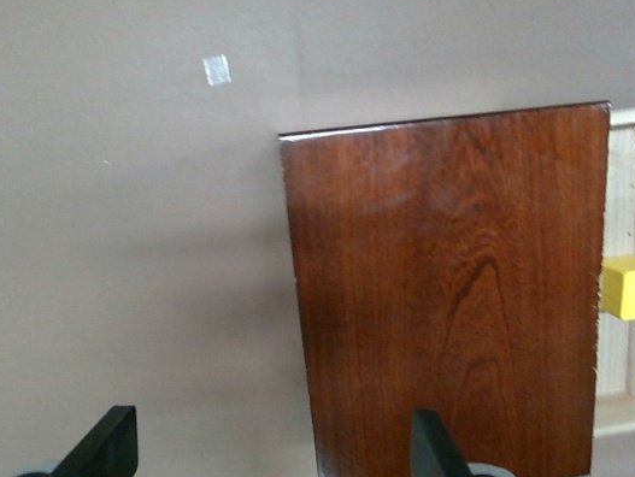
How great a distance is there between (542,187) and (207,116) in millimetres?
362

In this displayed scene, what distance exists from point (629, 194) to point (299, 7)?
1.319ft

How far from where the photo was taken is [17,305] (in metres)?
0.567

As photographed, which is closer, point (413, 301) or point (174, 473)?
point (413, 301)

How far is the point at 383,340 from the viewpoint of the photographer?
15.39 inches

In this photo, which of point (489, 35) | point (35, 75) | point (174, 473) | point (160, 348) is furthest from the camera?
point (174, 473)

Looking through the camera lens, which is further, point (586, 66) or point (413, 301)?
point (586, 66)

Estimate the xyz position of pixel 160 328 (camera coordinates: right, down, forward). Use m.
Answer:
(-0.201, 0.115, 0.590)

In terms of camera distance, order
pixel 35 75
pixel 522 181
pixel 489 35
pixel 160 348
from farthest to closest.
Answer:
pixel 160 348 → pixel 489 35 → pixel 35 75 → pixel 522 181

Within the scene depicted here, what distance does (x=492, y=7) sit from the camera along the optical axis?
540mm

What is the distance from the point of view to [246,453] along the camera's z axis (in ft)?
2.108

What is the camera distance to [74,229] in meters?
0.553

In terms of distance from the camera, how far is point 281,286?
0.593 meters

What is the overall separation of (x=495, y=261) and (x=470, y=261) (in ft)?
0.070

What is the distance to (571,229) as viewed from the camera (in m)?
0.383

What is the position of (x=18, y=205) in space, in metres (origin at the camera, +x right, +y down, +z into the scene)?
(-0.355, -0.039, 0.540)

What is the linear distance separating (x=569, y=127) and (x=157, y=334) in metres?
0.506

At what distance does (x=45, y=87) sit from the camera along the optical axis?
0.514 meters

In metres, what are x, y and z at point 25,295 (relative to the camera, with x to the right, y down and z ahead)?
(-0.362, 0.071, 0.565)

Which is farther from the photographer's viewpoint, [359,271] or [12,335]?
[12,335]

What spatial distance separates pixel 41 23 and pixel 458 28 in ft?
1.528

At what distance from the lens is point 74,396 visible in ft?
1.971

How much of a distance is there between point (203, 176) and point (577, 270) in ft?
1.314
